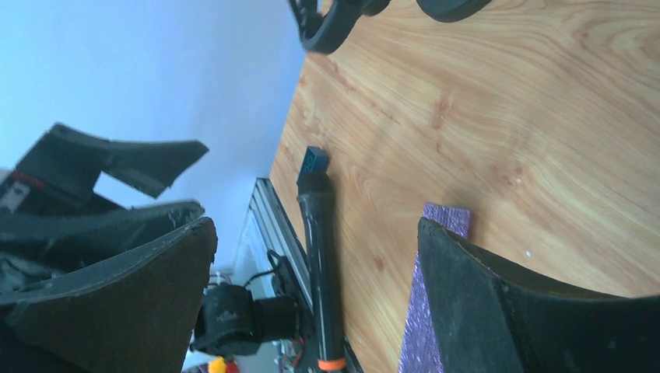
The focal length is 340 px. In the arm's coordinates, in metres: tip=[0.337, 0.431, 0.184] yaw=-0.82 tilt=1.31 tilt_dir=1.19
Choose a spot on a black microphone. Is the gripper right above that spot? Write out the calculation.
Black microphone: at (314, 192)
Going straight down, the gripper lands at: (523, 231)
Error right in the picture ≈ -0.236 m
Error up in the picture ≈ 0.059 m
Picture right, in the arm's axes = (cos(yaw), sin(yaw)) = (cos(-0.82), sin(-0.82)) = (0.682, -0.731)
Picture up, in the arm's axes = (-sin(yaw), cos(yaw)) = (0.731, 0.682)
Move = error right × picture right + error up × picture up = -0.236 × (0.682, -0.731) + 0.059 × (0.731, 0.682) = (-0.118, 0.213) m
New position = tip + move = (0.337, 0.431) + (-0.118, 0.213) = (0.219, 0.644) m
Distance to move = √((-0.118)² + 0.213²) = 0.244 m
Lined up (within 0.02 m)? 0.244 ≥ 0.02, so no
